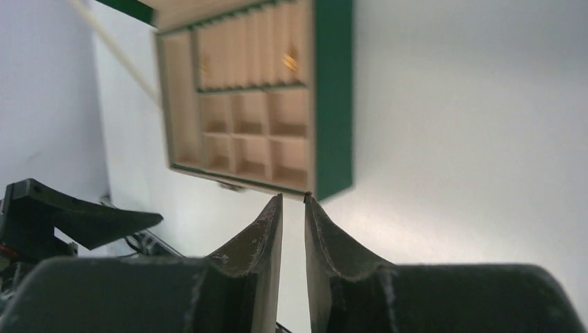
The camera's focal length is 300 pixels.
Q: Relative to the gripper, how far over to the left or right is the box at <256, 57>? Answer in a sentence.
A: The lateral offset of the box at <256, 57> from the gripper fingertips is 0.033m left.
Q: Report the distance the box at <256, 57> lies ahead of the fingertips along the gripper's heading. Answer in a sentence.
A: In the gripper's forward direction, the gap from the tips to the box at <256, 57> measures 0.157m.
